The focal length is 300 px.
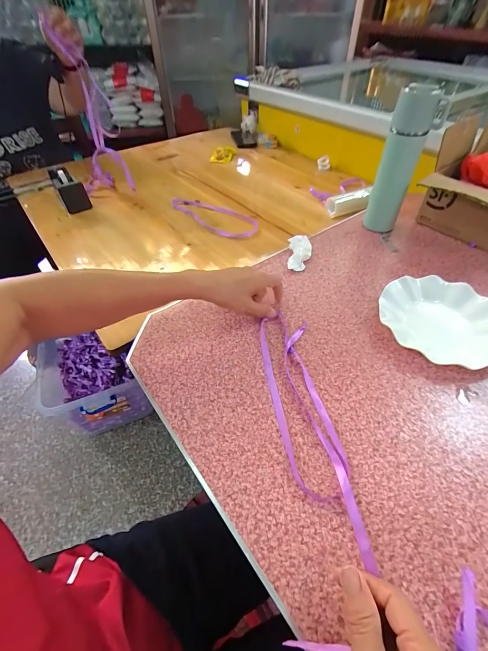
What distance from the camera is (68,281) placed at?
356 millimetres

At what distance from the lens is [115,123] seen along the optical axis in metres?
2.041

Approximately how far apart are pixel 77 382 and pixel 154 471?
1.417ft

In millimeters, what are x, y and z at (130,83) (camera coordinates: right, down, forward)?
(-726, -1547, 1979)

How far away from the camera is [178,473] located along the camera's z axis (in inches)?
39.84

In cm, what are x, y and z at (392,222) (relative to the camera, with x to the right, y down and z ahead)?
(31.7, -21.8, 63.3)

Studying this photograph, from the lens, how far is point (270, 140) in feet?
3.460

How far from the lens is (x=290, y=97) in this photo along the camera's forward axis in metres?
1.010

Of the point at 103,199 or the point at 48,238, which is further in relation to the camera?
the point at 103,199

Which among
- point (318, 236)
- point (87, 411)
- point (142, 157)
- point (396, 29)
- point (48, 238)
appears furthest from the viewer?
point (396, 29)

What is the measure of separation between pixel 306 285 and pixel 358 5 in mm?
1623

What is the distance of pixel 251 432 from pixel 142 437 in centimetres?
88.8

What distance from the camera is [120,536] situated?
0.449 metres

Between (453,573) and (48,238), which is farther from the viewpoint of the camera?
(48,238)

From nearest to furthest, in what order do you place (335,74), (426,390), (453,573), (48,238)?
(453,573)
(426,390)
(48,238)
(335,74)

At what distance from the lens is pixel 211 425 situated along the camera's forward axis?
36.5 centimetres

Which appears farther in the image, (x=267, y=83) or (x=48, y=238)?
(x=267, y=83)

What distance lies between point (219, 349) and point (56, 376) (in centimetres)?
109.9

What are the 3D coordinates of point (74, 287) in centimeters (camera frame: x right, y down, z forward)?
(-20.0, -4.4, 35.9)

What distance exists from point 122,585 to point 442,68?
2050 mm

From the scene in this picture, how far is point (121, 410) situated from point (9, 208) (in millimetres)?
829

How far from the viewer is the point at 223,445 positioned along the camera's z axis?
0.346 m

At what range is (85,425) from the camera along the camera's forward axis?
1049 mm
